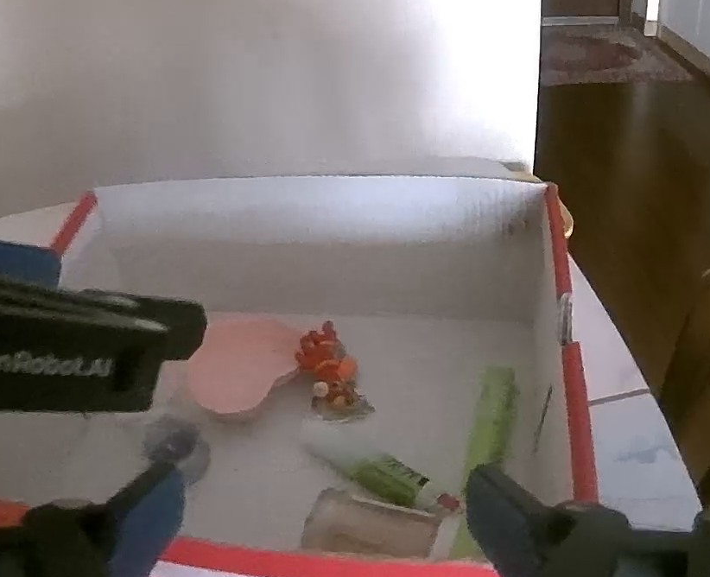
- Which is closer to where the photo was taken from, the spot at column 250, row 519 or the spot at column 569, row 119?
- The spot at column 250, row 519
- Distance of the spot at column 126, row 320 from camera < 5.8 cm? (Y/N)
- N
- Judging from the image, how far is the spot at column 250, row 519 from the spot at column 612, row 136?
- 199.8 cm
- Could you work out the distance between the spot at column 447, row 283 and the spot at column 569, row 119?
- 189.4 cm
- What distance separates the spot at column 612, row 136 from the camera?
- 197.8 cm
